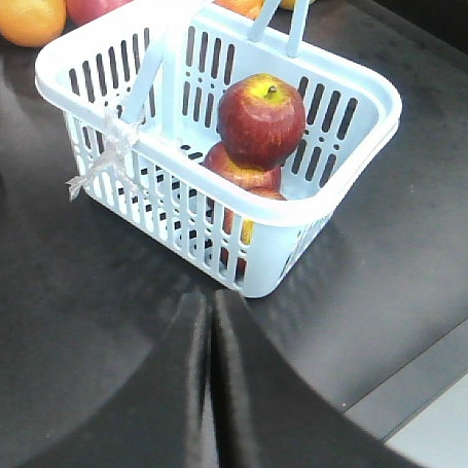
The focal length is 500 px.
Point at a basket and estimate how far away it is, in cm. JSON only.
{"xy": [130, 115], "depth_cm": 34.8}
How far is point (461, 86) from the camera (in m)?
0.681
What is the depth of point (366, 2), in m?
0.835
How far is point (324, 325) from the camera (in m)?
0.428
